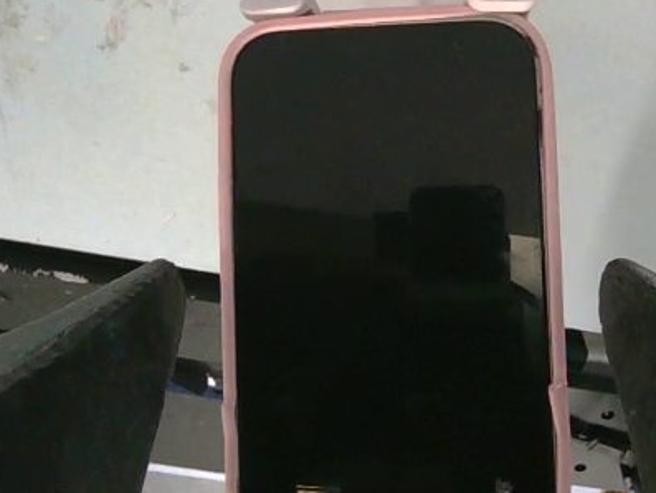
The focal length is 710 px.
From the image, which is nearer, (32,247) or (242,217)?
(242,217)

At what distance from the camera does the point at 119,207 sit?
0.299 metres

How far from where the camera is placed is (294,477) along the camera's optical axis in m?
0.161

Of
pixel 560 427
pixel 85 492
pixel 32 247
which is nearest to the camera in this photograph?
pixel 85 492

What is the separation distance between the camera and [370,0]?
0.227 meters

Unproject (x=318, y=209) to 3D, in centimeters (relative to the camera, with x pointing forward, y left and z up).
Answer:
(15.9, 0.2, 0.8)

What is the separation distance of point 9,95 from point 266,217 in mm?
162

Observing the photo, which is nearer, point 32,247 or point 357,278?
point 357,278

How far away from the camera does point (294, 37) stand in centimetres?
15.8

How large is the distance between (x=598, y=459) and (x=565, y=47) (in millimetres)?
212

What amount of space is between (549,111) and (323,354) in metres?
0.073

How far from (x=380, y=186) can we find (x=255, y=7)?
51 millimetres

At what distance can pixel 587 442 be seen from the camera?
0.340 meters

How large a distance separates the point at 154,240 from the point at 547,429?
20.1 centimetres

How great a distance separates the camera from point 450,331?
155 mm

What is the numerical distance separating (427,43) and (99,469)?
10.5cm

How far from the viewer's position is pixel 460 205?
0.155 metres

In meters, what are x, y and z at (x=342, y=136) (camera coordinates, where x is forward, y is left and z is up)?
(0.157, -0.004, 0.025)

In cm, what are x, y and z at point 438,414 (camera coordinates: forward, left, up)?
(15.6, -2.4, -3.6)

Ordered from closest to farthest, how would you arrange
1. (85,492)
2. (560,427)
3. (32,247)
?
(85,492) < (560,427) < (32,247)

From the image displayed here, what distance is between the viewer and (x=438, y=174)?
15.5cm

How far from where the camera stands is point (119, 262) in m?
0.318
